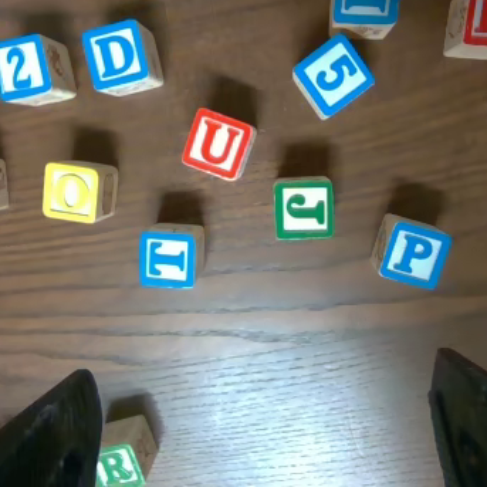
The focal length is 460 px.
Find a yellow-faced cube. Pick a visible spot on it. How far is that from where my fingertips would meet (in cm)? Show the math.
Where the fingertips would meet: pixel (250, 398), depth ≈ 9.5 cm
Yellow-faced cube: pixel (80, 182), depth ≈ 24.7 cm
Ahead = object depth - fingertip depth = 24.7 - 9.5 = 15.2 cm
Right of the fingertips ≈ -9.2 cm
Down from the fingertips ≈ -6.0 cm
Total distance = sqrt(ahead^2 + right^2 + down^2) = sqrt(15.2^2 + (-9.2)^2 + (-6.0)^2) = 18.8 cm
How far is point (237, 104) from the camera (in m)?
0.262
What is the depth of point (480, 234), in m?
0.262
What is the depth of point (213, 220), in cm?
27.4
